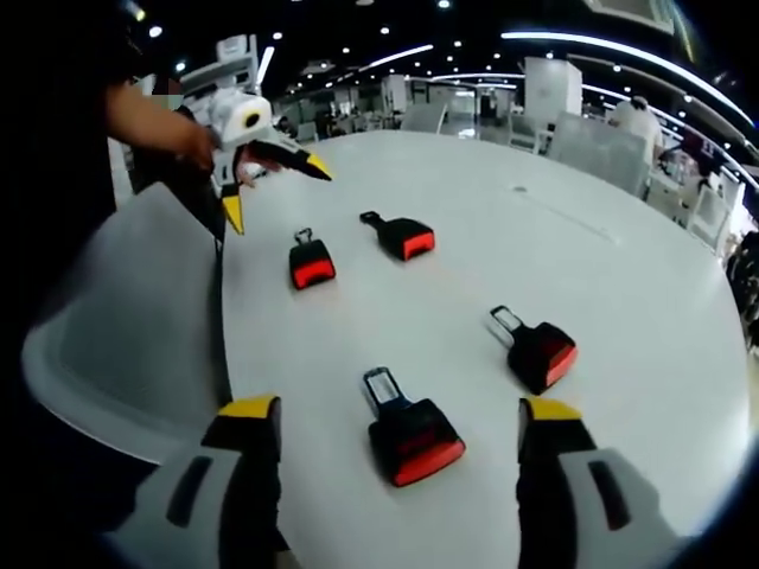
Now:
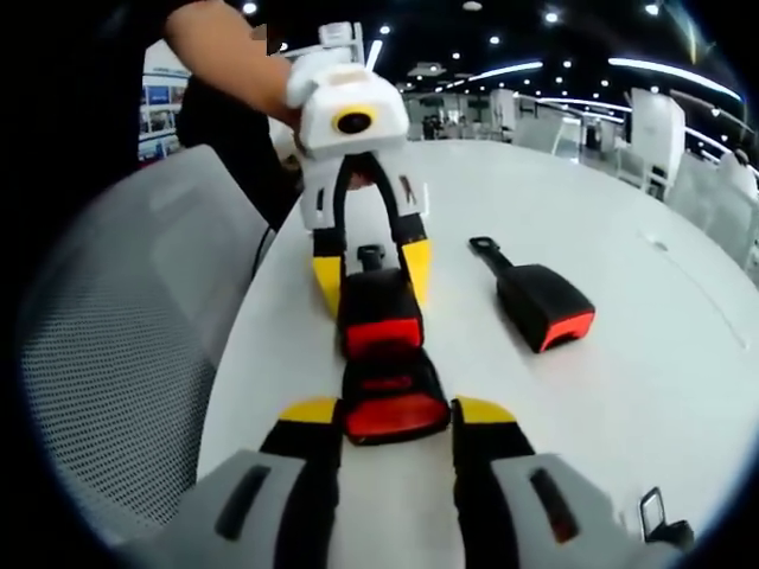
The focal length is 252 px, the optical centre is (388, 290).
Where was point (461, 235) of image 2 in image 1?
[354, 213]
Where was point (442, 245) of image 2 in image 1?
[340, 223]
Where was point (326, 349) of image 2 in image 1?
[286, 289]
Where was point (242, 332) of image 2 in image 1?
[228, 301]
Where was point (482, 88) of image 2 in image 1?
[372, 77]
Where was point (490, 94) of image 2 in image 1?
[381, 81]
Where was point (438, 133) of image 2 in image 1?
[331, 128]
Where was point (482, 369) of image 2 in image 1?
[373, 275]
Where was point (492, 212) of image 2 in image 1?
[375, 194]
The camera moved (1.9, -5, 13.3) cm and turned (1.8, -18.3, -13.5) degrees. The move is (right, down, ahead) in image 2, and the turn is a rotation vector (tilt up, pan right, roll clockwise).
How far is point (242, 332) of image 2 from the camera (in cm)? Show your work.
In image 1: (228, 301)
Lens distortion: too large to triangulate
Depth ≈ 18.8 cm
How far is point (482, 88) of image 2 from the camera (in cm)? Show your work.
In image 1: (372, 77)
Lens distortion: too large to triangulate
Depth ≈ 429.0 cm
